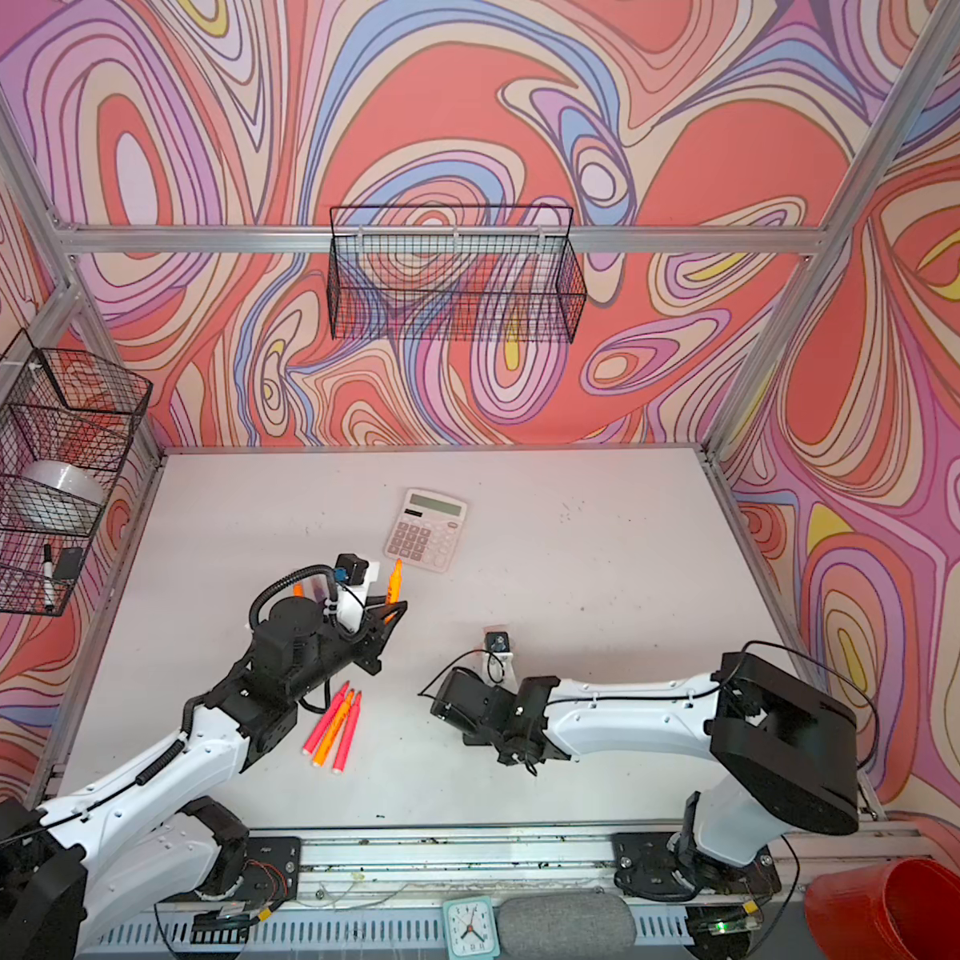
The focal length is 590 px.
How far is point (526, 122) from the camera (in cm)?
84.1
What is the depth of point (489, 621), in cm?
97.5
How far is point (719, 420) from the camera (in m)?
1.250
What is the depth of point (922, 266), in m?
0.779
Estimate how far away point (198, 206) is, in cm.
90.5
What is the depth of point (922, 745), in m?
0.774
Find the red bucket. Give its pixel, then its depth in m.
(843, 910), 0.713 m
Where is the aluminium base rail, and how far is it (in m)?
(385, 893), 0.735 m
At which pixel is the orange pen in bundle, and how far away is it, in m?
(342, 710), 0.869 m
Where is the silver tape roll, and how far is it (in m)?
(52, 497), 0.709 m
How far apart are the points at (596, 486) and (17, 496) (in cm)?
97.6
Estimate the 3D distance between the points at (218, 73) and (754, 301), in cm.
93.4
